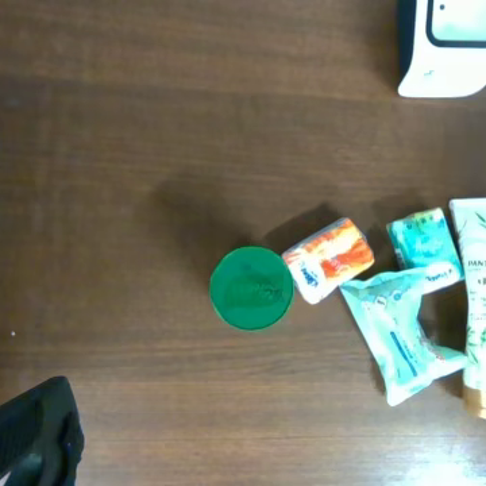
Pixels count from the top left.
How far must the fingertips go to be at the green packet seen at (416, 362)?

roughly 331 mm

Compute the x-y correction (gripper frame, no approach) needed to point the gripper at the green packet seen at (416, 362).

right 109 mm; down 200 mm

